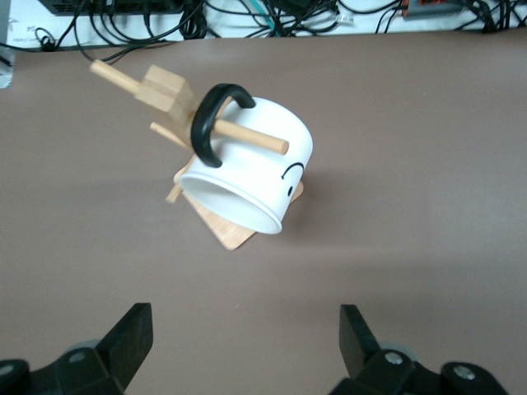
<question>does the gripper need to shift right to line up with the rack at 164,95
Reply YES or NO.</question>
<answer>NO</answer>
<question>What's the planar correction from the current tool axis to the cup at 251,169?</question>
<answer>It's 1 millimetre left and 79 millimetres up.</answer>
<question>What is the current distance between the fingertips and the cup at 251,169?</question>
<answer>Around 115 millimetres, I'd say.</answer>
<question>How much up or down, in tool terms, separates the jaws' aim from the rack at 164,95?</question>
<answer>Nudge it 125 millimetres up.</answer>
